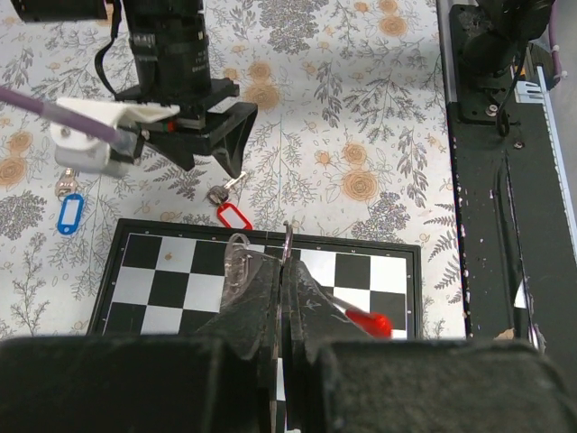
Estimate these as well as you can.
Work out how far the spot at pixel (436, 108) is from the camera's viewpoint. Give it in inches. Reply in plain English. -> The camera sees the spot at pixel (436, 108) at a depth of 19.3 inches.
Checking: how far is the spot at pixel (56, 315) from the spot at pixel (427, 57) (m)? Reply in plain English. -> distance from the spot at pixel (56, 315) to the spot at pixel (427, 57) is roughly 0.546 meters
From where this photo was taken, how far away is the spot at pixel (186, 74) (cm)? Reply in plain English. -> The distance between the lens and the spot at pixel (186, 74) is 29.5 centimeters.
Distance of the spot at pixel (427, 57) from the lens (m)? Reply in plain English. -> In camera coordinates, the spot at pixel (427, 57) has a depth of 0.524 meters.
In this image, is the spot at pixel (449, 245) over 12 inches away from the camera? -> Yes.
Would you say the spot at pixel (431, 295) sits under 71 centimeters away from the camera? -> Yes.
